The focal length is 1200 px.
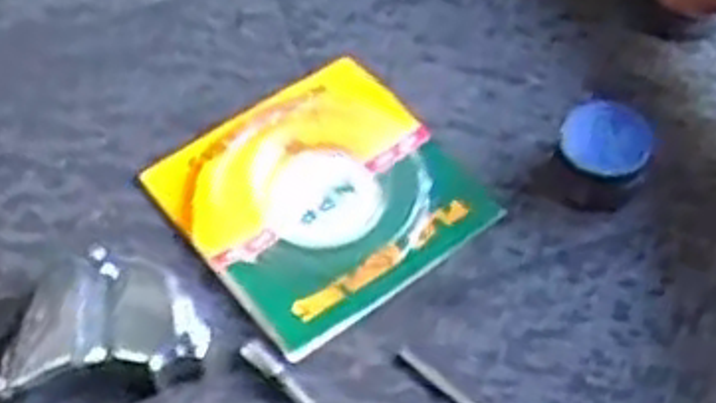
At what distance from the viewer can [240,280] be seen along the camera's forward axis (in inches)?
30.97

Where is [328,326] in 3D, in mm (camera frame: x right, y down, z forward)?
(-19, 80, 772)

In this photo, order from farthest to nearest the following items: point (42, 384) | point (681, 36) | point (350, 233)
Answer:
point (681, 36) → point (350, 233) → point (42, 384)

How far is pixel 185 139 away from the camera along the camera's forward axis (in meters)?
0.855

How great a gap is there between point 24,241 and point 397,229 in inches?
9.69

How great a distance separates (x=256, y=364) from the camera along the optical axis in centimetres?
74.6

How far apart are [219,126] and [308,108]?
0.210 feet

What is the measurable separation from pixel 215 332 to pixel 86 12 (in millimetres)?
295

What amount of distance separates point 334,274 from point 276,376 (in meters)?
0.087

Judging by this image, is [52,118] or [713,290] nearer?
[713,290]

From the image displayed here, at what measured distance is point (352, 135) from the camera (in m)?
0.844

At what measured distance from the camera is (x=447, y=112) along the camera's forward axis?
853mm

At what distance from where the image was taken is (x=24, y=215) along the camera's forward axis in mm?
820

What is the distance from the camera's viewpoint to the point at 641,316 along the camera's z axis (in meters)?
0.764

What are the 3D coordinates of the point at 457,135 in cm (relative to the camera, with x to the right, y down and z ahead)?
(7.0, -4.6, 84.3)

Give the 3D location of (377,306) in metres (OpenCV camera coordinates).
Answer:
(0.013, 0.068, 0.771)

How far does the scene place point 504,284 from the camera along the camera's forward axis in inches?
30.81

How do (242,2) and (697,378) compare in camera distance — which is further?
(242,2)

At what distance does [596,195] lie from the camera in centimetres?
80.6

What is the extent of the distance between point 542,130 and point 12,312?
1.238ft

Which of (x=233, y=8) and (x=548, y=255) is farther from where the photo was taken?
(x=233, y=8)

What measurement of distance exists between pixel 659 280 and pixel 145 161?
359mm

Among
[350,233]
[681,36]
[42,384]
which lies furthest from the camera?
[681,36]
